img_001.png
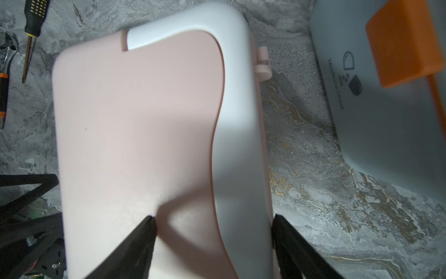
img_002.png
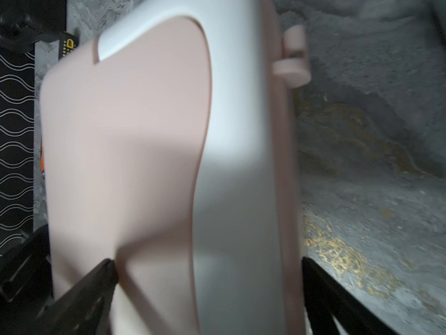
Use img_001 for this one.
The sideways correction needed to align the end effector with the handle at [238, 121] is eleven millimetres to the right.
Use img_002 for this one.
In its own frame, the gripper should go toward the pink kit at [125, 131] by thirty-eight millimetres to the left and sixty-three millimetres up.
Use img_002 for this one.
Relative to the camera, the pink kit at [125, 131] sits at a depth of eighty-two millimetres.
